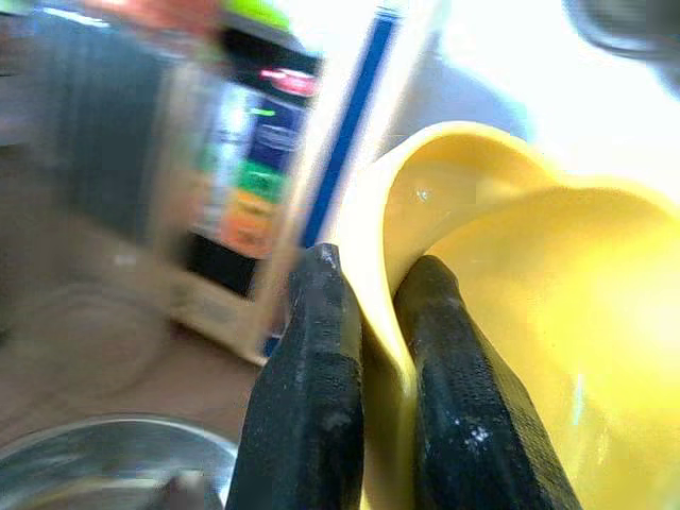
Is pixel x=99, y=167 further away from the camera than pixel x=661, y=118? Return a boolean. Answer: False
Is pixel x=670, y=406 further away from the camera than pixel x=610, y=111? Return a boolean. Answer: False
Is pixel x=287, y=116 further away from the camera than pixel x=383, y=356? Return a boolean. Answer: True
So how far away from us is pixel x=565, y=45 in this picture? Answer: 0.371 m.
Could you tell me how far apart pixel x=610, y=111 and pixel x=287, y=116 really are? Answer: 0.306 m.
